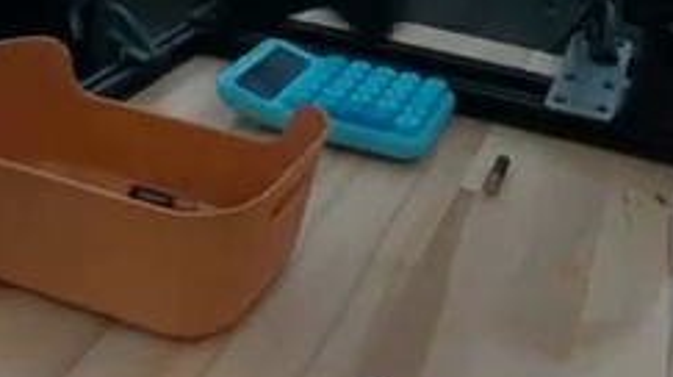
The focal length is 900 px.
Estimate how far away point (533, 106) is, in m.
0.658
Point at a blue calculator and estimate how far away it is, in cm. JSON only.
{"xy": [389, 106], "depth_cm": 61.2}
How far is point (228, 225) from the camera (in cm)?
38.5
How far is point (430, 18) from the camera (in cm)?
322.2
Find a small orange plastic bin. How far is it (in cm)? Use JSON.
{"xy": [117, 206], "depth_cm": 38.0}
